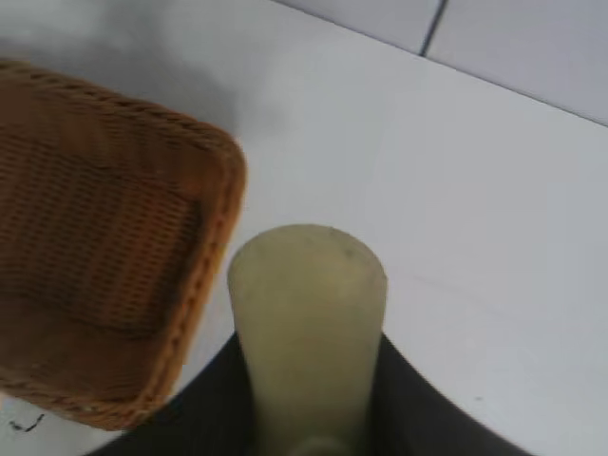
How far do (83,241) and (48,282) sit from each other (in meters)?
0.036

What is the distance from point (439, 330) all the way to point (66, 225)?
0.924ft

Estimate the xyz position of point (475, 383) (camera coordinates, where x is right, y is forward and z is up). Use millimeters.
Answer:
(121, 351, -119)

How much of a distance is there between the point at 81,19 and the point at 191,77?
10.0 cm

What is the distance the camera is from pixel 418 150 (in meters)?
0.379

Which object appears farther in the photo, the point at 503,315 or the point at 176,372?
the point at 503,315

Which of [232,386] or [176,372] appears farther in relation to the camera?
[176,372]

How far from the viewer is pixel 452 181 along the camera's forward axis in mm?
376

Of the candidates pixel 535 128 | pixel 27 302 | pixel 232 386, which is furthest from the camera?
pixel 535 128

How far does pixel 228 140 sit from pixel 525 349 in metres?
0.258

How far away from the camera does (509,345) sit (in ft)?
1.168

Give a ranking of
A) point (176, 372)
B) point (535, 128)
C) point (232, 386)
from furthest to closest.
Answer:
point (535, 128) → point (176, 372) → point (232, 386)

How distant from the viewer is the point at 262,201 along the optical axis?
1.211ft

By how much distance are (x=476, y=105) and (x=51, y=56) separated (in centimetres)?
33.4

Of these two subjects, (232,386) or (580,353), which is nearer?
(232,386)

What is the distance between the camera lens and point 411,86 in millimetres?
389

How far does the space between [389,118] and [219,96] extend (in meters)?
0.134

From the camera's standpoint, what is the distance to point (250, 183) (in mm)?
371

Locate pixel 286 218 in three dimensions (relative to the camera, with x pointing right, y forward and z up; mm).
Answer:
(-16, 367, -1)

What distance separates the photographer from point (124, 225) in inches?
14.11

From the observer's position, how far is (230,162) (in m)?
0.305

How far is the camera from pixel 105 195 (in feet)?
1.188

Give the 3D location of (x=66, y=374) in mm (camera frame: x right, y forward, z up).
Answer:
(-141, 289, -92)
